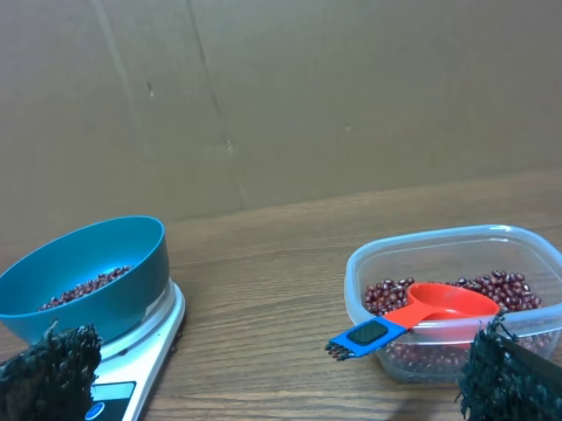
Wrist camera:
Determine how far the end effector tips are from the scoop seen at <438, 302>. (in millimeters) 221 mm
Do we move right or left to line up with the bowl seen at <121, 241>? left
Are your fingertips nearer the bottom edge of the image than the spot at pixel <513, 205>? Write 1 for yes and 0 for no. 1
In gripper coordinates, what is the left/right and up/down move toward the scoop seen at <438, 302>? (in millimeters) right: 112 mm, down: 109 mm
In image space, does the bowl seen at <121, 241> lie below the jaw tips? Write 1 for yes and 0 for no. 0
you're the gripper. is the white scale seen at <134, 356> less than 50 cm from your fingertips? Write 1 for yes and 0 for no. 1
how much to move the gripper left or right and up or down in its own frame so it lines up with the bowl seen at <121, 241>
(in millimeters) left: 196 mm, down: 149 mm
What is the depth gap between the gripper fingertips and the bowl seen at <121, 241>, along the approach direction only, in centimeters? 31.6 cm
